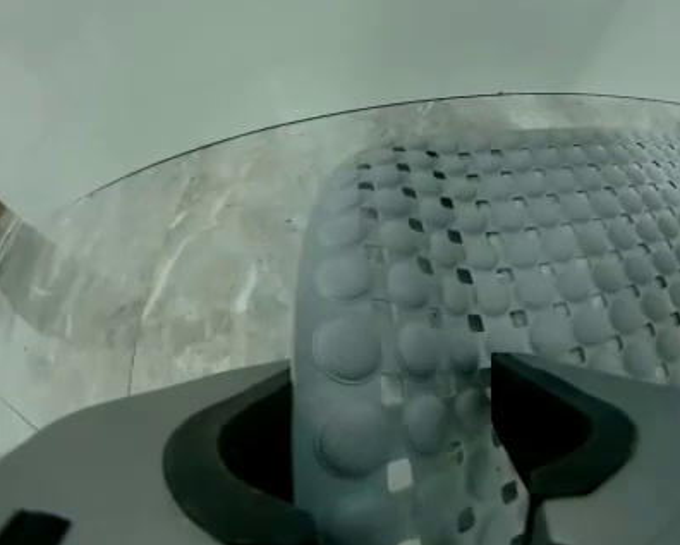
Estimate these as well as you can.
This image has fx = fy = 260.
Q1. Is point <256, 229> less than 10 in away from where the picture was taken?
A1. yes

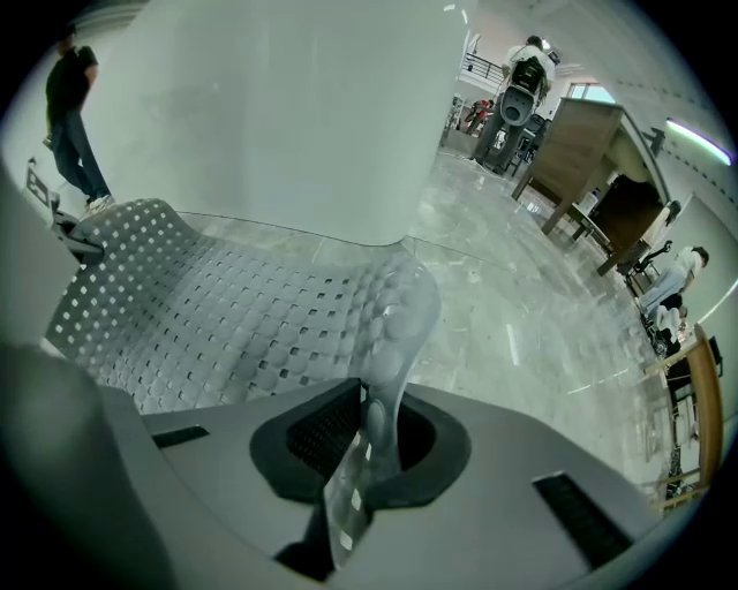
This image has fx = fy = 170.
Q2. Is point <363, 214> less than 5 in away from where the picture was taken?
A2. no

